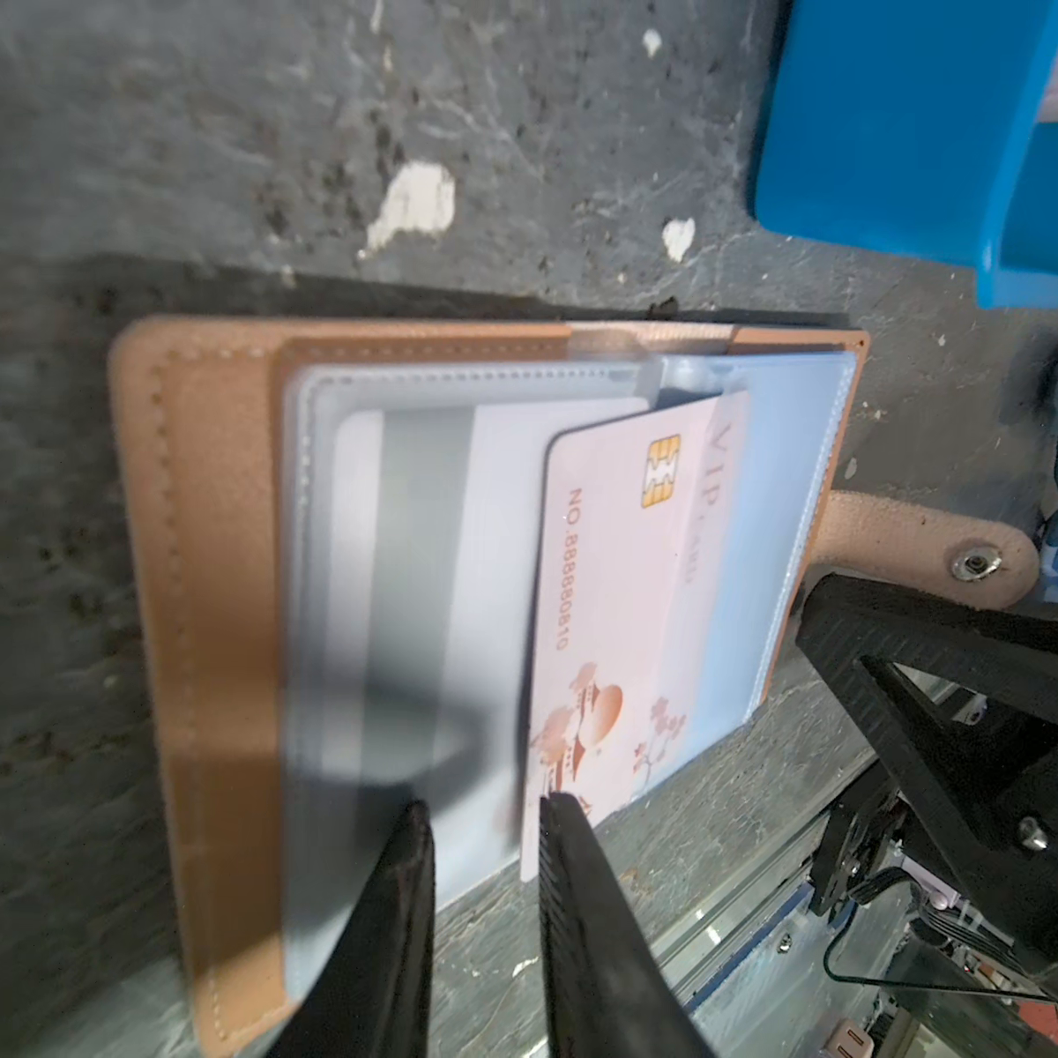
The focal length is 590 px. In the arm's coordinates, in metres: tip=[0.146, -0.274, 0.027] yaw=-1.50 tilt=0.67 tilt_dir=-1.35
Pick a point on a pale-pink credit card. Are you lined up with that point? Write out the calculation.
Pale-pink credit card: at (615, 596)
Spot straight below the gripper: (458, 804)
Error right in the picture ≈ 0.036 m
Error up in the picture ≈ 0.026 m
Picture right, in the arm's axes = (cos(yaw), sin(yaw)) = (cos(-1.50), sin(-1.50)) = (0.071, -0.997)
Picture up, in the arm's axes = (-sin(yaw), cos(yaw)) = (0.997, 0.071)
Move = error right × picture right + error up × picture up = 0.036 × (0.071, -0.997) + 0.026 × (0.997, 0.071) = (0.028, -0.034) m
New position = tip + move = (0.146, -0.274) + (0.028, -0.034) = (0.174, -0.308) m
Distance to move = √(0.028² + (-0.034)²) = 0.044 m
Lined up (within 0.02 m)? 0.044 ≥ 0.02, so no
